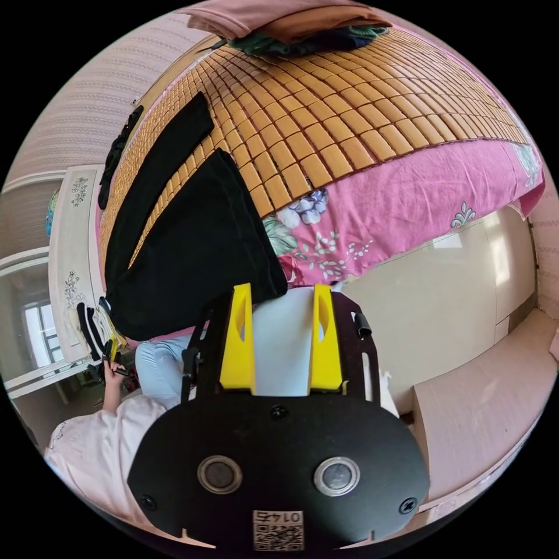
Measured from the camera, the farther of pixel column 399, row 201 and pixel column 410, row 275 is pixel column 410, row 275.
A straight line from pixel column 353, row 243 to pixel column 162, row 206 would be 34.1 cm long.
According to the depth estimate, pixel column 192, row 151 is 20.0 cm from the camera.
